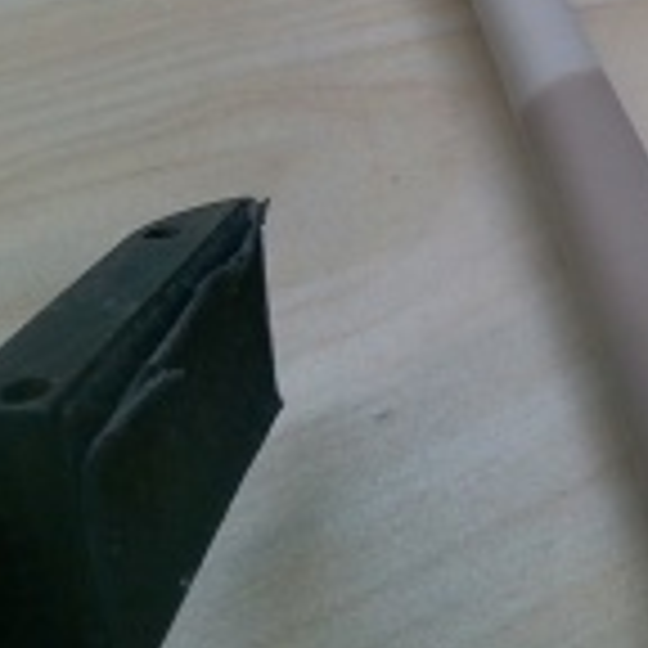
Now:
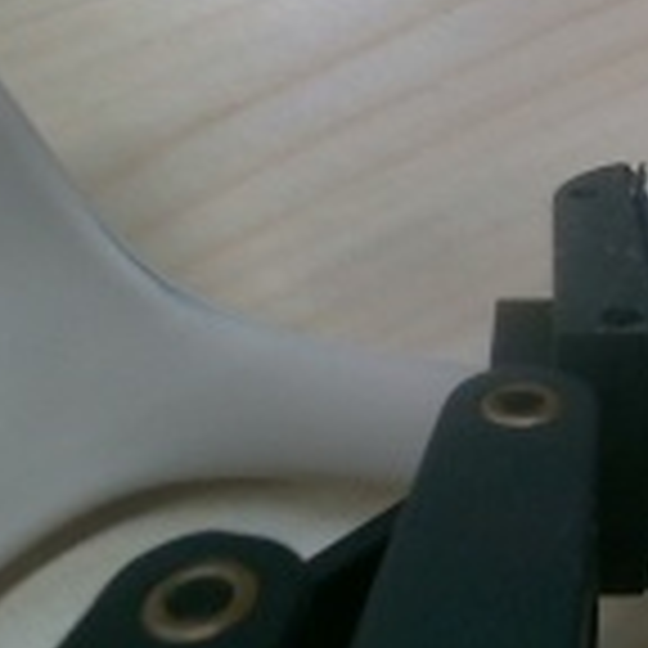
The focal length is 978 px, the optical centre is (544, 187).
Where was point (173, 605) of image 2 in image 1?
on the gripper
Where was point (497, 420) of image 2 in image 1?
on the gripper
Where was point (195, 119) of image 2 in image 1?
out of view
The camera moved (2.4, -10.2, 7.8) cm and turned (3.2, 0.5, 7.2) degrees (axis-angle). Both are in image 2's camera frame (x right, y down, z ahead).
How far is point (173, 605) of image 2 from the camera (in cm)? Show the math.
In image 1: it moves with the camera, so can't triangulate
Depth ~ 5.8 cm
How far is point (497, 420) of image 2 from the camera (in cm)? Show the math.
In image 1: it moves with the camera, so can't triangulate
Depth ~ 7.0 cm
